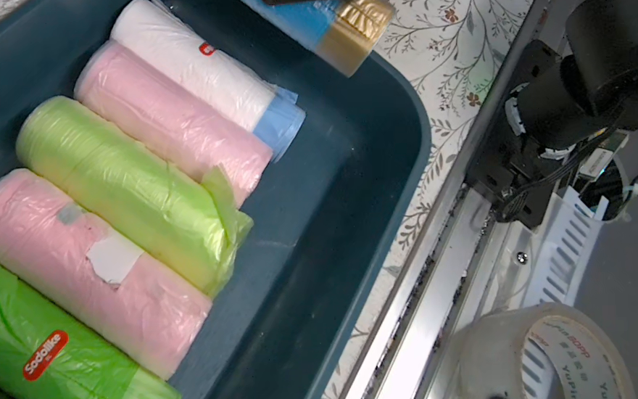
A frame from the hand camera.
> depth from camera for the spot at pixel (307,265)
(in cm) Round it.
34 cm
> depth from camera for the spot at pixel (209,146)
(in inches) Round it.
12 in
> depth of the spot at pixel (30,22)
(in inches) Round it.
10 in
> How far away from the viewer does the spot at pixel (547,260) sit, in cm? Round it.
45 cm
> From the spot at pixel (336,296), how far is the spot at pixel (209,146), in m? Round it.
0.11 m
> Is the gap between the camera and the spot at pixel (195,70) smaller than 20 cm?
nope
